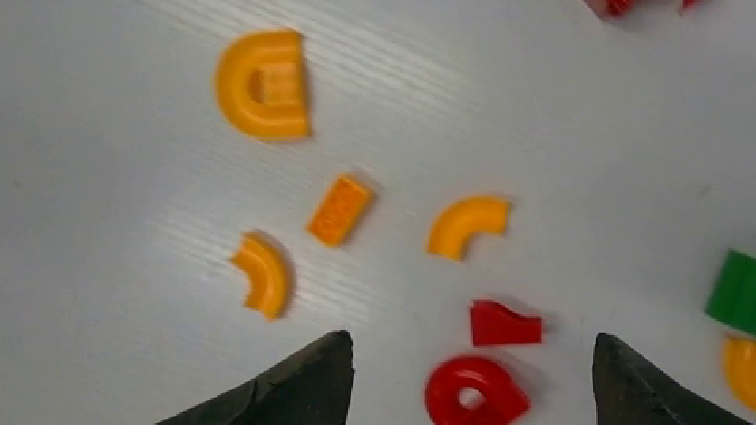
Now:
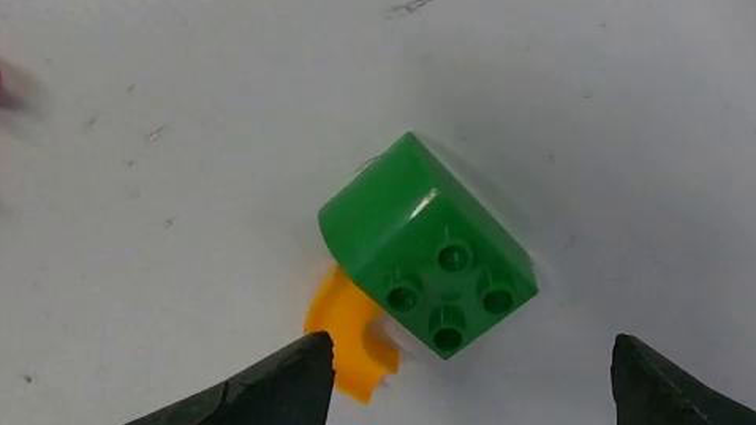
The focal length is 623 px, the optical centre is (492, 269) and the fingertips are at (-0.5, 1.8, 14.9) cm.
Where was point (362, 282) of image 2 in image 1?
[748, 328]
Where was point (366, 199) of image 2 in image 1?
[729, 287]
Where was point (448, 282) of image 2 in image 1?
out of view
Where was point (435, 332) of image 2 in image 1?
out of view
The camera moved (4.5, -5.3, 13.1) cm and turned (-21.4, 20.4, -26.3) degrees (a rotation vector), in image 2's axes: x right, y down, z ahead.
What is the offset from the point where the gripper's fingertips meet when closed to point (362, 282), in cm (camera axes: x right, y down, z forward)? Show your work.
Match in image 1: (748, 328)
Lens distortion: small
Corrected for the turn = (748, 328) rotated by (21.4, -20.4, 26.3) degrees = (522, 154)
Parallax in x = 522 − 362 = 160 px
Pixels from centre = 522 − 492 = 30 px
Depth = (focal length × move right − pixels from centre × move ahead) / parallax = (623 × 4.5 − 30 × 13.1) / 160 = (2803.5 − 393) / 160 = 2410.5 / 160 = 15.1 cm
Right of the camera = (x − centre x) × depth / focal length = (362 − 492) × 15.1 / 623 = -3.2 cm
Down from the camera = (y − centre y) × depth / focal length = (282 − 269) × 15.1 / 623 = 0.3 cm
From the fingertips = (right, down, depth) − fingertips = (-3.2, 0.3, 15.1) − (-0.5, 1.8, 14.9) = (-2.7, -1.5, 0.2) cm
Between the fingers? maybe
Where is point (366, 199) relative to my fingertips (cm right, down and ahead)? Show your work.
Match in image 1: (729, 287)
Lens distortion: small
Corrected for the turn = (729, 287) rotated by (21.4, -20.4, 26.3) degrees = (527, 111)
Parallax in x = 527 − 366 = 161 px
Pixels from centre = 527 − 492 = 35 px
Depth = (focal length × move right − pixels from centre × move ahead) / parallax = (623 × 4.5 − 35 × 13.1) / 161 = (2803.5 − 458.5) / 161 = 2345 / 161 = 14.6 cm
Right of the camera = (x − centre x) × depth / focal length = (366 − 492) × 14.6 / 623 = -3.0 cm
Down from the camera = (y − centre y) × depth / focal length = (199 − 269) × 14.6 / 623 = -1.6 cm
From the fingertips = (right, down, depth) − fingertips = (-3.0, -1.6, 14.6) − (-0.5, 1.8, 14.9) = (-2.5, -3.4, -0.3) cm
Between the fingers? no
